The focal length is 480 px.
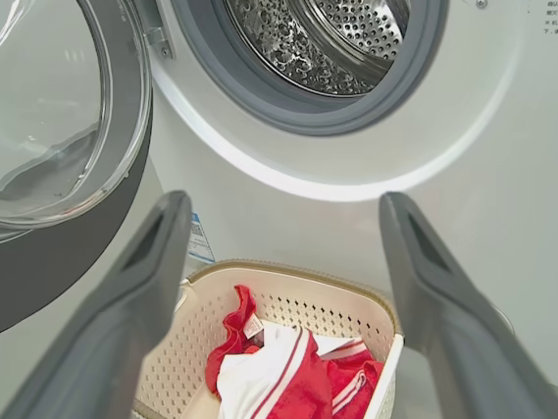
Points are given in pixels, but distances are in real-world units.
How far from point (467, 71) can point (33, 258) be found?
418mm

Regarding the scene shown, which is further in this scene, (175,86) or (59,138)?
(175,86)

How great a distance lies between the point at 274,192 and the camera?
61.6 cm

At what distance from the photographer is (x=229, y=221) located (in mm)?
718

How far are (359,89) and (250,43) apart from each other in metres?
0.140

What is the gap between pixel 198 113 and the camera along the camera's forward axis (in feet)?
2.033

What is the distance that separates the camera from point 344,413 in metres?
0.521

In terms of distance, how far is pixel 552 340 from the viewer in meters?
0.509

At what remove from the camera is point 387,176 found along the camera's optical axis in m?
0.518

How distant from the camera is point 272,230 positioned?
2.189 feet

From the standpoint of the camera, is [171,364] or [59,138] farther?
[171,364]

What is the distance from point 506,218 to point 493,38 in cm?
16.6

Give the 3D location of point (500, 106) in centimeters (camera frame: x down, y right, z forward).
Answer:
(-8.3, 17.8, 38.8)

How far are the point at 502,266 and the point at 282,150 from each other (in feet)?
0.886

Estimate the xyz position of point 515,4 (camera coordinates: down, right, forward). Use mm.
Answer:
(-151, 174, 346)

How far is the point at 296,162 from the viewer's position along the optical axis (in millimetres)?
587

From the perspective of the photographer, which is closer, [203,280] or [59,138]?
[59,138]

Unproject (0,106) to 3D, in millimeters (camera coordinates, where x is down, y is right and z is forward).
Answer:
(-81, -220, 364)

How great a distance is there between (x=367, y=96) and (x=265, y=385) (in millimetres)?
297

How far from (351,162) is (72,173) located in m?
0.290

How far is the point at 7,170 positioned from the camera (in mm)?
376
